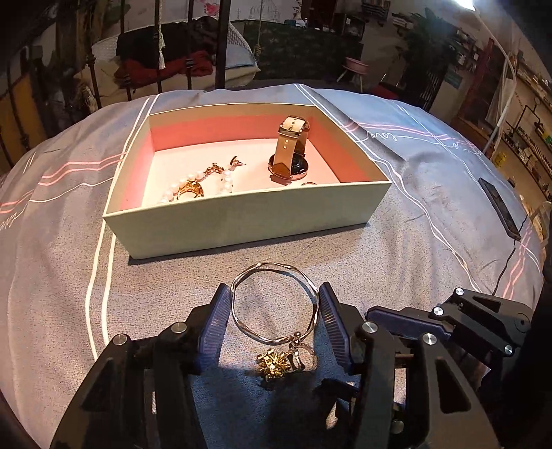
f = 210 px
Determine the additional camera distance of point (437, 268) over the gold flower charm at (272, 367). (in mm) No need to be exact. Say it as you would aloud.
Forty-eight millimetres.
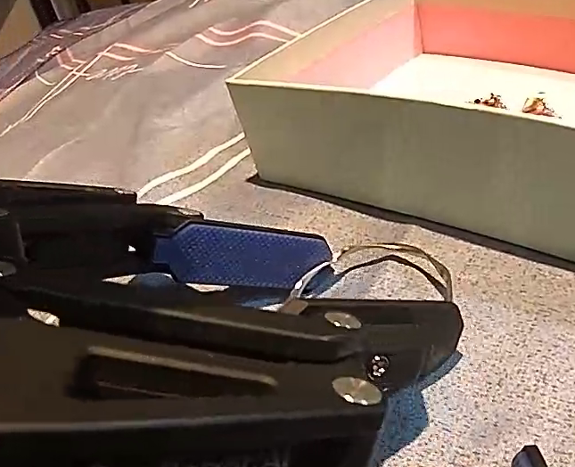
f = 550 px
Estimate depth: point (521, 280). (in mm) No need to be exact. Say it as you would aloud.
One hundred fifty-three millimetres.
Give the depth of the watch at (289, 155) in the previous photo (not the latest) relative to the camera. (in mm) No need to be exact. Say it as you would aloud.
One hundred seventy-two millimetres.
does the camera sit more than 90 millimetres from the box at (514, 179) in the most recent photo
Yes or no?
Yes.
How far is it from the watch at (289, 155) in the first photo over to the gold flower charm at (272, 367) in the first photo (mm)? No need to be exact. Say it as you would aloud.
One hundred fifty-six millimetres.
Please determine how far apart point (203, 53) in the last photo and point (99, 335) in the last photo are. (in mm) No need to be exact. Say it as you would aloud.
Three hundred fifty-four millimetres.
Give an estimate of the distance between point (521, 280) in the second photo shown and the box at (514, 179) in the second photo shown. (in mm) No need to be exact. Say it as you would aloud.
Thirty-one millimetres.
